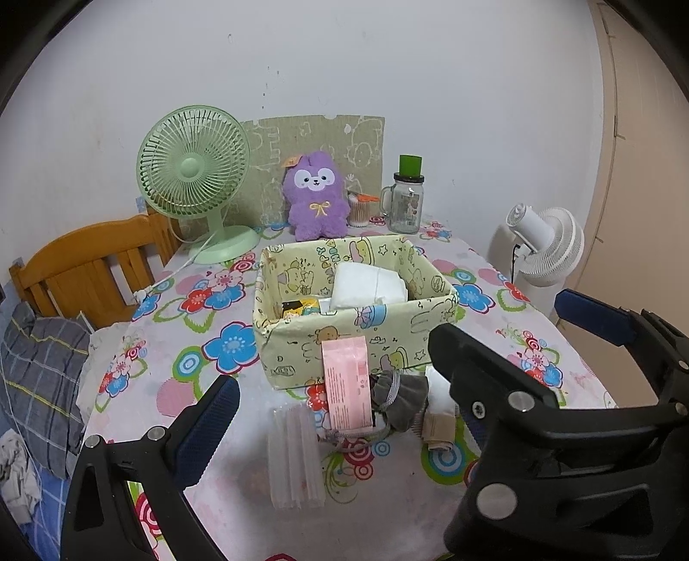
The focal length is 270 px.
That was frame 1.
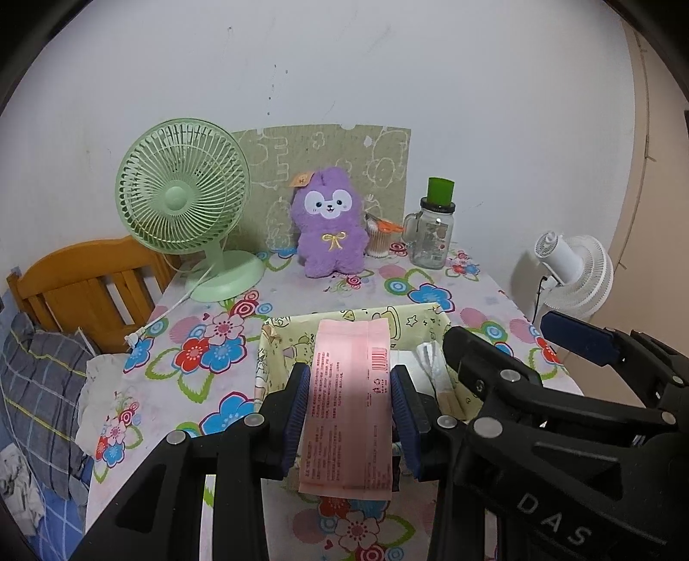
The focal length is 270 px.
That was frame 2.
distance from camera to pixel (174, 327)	15 inches
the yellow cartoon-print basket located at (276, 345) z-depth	10 inches
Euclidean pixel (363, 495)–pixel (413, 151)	24 inches
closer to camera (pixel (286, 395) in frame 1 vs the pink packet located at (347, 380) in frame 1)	the pink packet located at (347, 380) in frame 1
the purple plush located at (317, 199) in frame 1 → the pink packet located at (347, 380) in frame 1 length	17 inches
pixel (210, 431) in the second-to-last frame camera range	3 inches
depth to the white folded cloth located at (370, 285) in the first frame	12 inches
